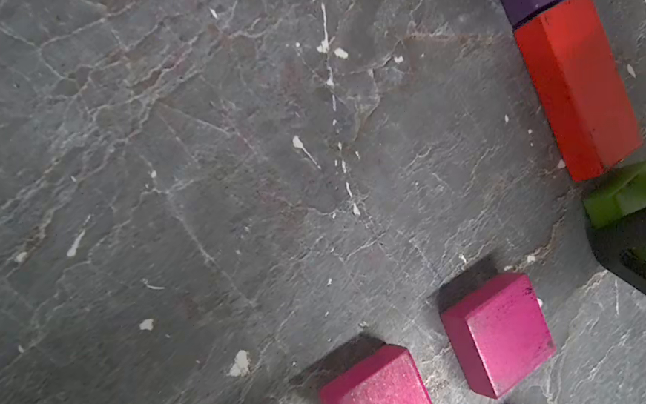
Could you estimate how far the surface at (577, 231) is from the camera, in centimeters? I'd say 19.6 cm.
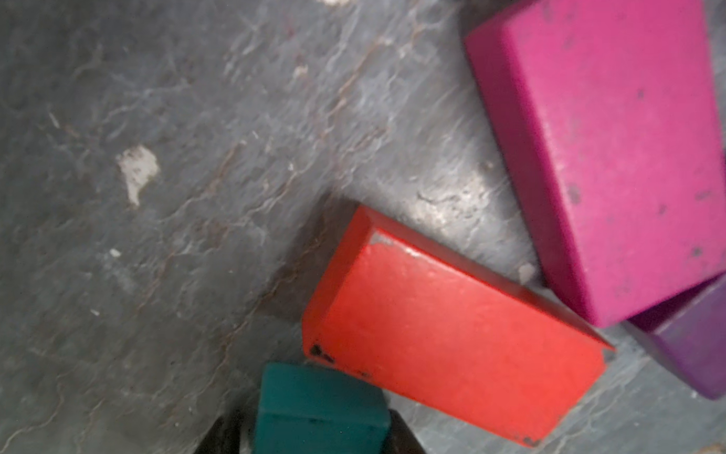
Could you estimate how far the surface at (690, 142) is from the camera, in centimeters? I'd say 7.1 cm.
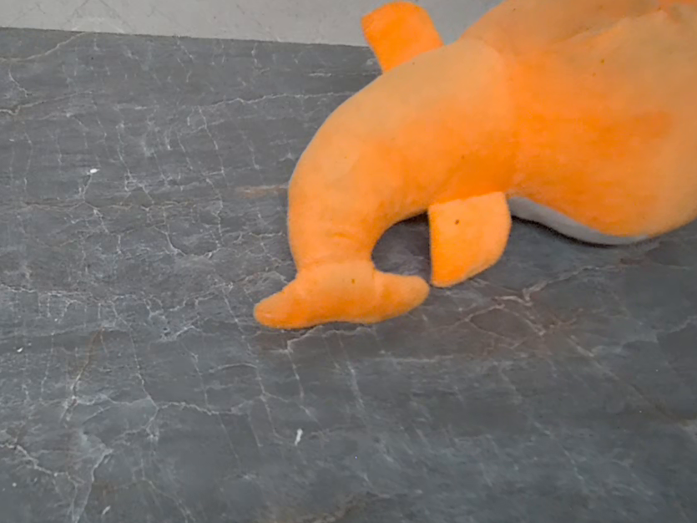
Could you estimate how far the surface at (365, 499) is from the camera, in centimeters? I'd say 19.1 cm.
